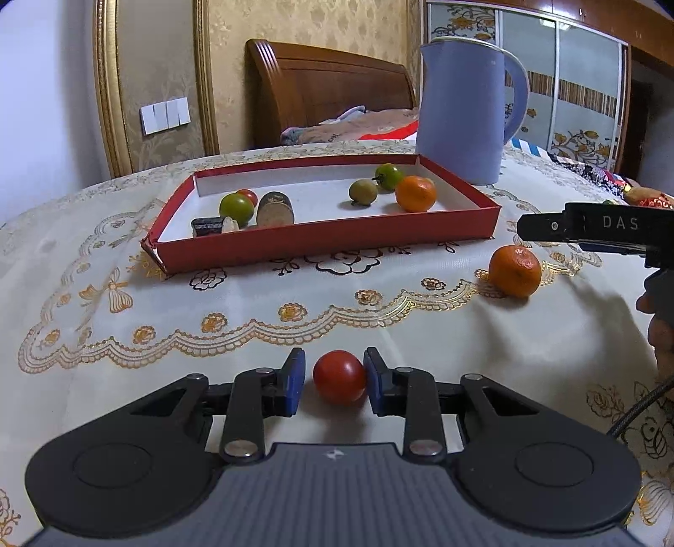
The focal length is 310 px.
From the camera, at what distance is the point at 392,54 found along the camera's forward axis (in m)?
2.073

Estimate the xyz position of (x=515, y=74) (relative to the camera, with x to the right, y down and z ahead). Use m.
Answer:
(0.316, -0.359, 0.395)

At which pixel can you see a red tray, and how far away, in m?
(329, 244), 0.261 m

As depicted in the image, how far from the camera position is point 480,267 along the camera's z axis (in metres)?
0.255

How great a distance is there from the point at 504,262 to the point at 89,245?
1.432ft

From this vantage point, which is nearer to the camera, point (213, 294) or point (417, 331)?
point (417, 331)

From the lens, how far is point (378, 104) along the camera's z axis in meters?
1.839

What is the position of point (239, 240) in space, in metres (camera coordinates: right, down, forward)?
(-0.073, -0.031, 0.236)

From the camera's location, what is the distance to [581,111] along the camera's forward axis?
88.46 inches

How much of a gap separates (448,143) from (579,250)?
0.252 metres

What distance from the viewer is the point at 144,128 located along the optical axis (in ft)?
2.419

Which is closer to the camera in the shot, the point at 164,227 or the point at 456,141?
the point at 164,227

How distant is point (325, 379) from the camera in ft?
0.443

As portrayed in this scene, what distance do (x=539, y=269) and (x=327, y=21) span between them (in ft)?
5.973

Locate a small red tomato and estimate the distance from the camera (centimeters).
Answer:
(339, 383), 13.3 centimeters

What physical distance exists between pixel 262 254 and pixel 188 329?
87mm

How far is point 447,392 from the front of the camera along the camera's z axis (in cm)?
9.4

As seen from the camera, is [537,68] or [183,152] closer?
[183,152]

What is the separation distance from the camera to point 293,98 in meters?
1.171
